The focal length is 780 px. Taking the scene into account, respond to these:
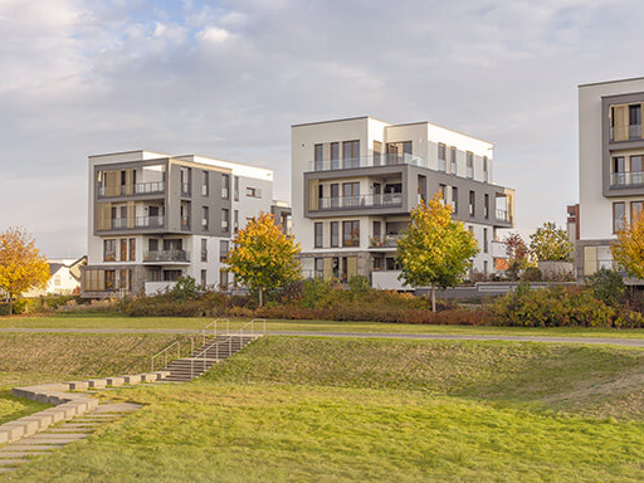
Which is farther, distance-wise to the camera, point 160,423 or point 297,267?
point 297,267

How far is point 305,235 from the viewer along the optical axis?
2212 inches

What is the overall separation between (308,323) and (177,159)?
34.0 meters

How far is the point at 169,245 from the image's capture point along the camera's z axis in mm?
66525

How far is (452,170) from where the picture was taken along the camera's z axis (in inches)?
2260

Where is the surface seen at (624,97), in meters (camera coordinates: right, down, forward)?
(16.60, -7.91, 42.17)

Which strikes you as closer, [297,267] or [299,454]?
[299,454]

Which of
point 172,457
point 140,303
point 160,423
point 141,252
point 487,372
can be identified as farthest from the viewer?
point 141,252

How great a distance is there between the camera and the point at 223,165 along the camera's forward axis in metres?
72.7

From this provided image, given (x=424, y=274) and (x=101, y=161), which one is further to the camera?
(x=101, y=161)

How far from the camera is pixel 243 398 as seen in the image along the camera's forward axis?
690 inches

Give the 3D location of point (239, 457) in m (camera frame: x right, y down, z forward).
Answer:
(-1.19, 3.13, 11.41)

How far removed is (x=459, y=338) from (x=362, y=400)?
29.6 feet

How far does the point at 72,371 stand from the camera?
27259 mm

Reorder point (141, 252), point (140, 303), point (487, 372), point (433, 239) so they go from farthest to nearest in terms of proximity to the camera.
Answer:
point (141, 252), point (140, 303), point (433, 239), point (487, 372)

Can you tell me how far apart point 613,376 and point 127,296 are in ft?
134

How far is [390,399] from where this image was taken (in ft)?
58.1

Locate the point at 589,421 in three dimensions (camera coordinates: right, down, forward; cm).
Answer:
(494, 334, 1423)

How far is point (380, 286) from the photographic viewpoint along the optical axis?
166 ft

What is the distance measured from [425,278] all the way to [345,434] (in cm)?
2626

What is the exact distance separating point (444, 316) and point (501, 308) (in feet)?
10.1

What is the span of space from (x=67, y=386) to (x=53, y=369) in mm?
9213

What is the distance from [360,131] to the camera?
54.4 metres
